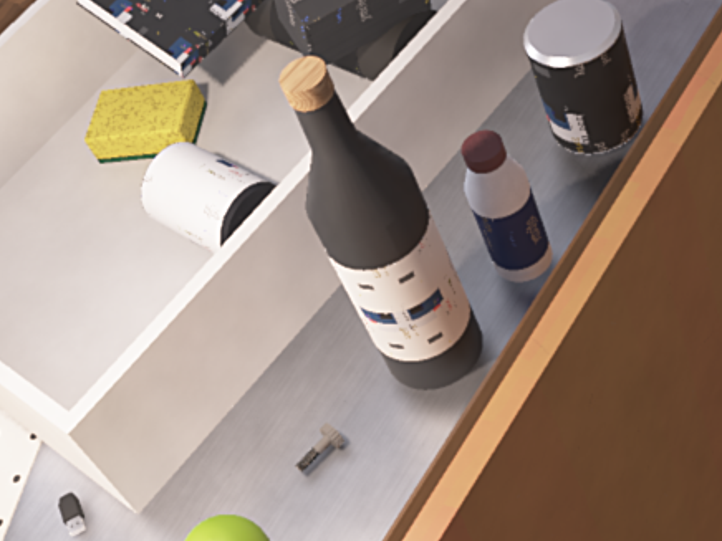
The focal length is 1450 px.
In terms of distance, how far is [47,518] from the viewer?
1.12 m

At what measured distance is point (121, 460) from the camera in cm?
105.7

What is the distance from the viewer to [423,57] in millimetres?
1135

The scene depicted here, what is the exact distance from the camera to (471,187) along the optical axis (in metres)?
1.05

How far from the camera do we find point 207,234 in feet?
3.84

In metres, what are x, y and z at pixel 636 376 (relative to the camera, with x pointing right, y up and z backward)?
(0.195, -0.075, -1.043)

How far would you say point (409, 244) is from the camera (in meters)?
0.96

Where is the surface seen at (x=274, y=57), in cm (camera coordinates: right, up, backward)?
(-8.2, 20.2, -136.0)

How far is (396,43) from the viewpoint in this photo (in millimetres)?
1214

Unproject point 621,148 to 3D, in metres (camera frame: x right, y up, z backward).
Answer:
(0.207, 0.098, -1.166)

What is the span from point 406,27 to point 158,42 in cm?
21.6

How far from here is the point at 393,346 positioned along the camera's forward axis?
1.04m

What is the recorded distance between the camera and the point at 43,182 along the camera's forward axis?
53.31 inches
